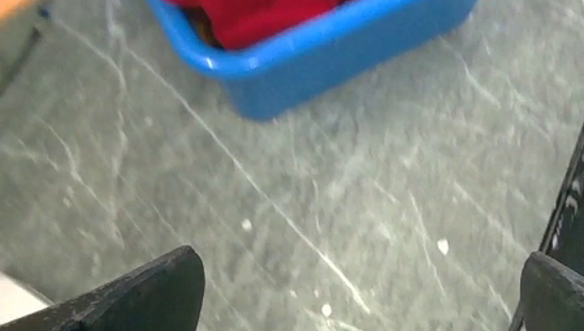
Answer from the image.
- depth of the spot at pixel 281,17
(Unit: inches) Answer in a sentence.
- The depth is 15.4in.
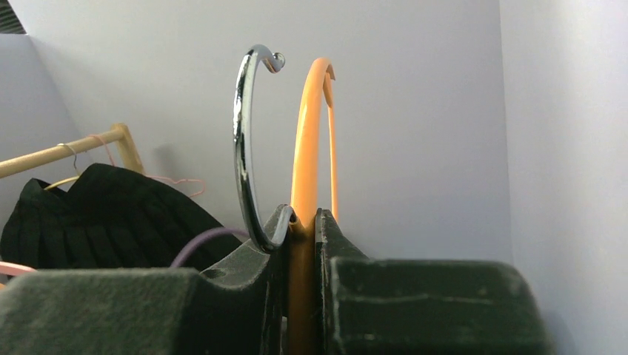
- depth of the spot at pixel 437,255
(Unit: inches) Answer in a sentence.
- The depth is 34.7in.
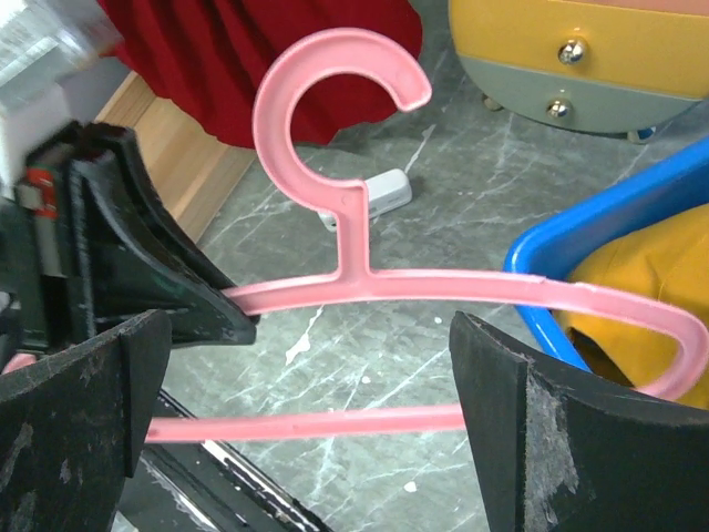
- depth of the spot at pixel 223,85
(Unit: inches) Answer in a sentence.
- The depth is 21.3in.
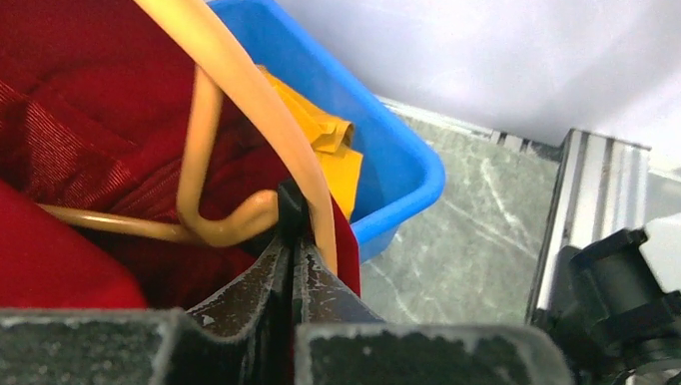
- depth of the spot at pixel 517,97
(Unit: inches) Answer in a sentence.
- The depth is 22.8in.
